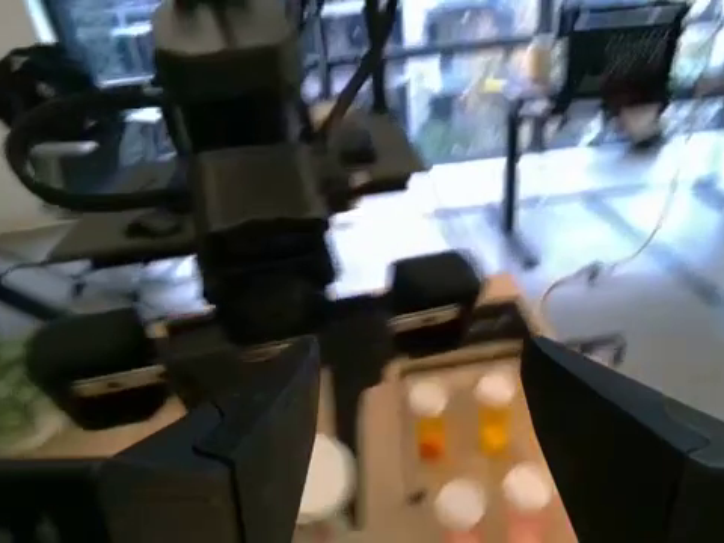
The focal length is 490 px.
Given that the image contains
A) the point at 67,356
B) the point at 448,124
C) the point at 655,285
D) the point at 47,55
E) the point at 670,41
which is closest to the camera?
the point at 67,356

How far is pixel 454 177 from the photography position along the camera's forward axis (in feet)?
11.765

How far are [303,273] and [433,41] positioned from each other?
142.40 inches

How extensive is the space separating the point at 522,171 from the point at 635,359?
82.59 inches

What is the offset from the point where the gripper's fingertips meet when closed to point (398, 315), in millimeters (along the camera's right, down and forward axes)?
(3, 3, 133)

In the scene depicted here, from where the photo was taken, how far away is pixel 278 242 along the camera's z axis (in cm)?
21.2

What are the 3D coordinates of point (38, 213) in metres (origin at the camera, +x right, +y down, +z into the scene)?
(-2.110, -0.379, 3.258)

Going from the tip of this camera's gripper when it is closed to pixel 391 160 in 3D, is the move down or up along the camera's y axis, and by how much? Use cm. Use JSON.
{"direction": "up", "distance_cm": 24.9}

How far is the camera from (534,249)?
2606 millimetres

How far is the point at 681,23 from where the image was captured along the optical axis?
1863 mm

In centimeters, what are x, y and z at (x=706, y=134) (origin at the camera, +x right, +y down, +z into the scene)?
(244.5, -96.8, 334.2)

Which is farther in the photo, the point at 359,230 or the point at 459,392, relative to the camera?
the point at 359,230

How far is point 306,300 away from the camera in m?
0.214

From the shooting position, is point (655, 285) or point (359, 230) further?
point (359, 230)

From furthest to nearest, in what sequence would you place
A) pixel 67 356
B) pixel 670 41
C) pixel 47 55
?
pixel 47 55 > pixel 670 41 > pixel 67 356

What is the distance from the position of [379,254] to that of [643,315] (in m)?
1.346

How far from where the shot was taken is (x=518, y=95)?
2.222 m

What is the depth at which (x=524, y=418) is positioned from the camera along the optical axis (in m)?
0.401

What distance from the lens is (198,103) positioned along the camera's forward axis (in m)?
0.212

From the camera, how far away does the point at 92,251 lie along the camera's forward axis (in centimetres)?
98.1

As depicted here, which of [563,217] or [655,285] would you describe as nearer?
[655,285]

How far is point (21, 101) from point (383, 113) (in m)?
1.923

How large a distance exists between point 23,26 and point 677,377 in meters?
3.746

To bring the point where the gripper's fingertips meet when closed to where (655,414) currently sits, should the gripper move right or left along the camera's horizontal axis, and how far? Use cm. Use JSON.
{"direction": "right", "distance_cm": 2.6}

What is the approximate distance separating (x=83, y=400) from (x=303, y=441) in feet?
0.493

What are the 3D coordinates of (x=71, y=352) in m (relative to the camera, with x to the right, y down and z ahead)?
(-0.110, 0.031, 0.189)

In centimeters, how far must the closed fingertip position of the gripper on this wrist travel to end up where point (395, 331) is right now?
13.6
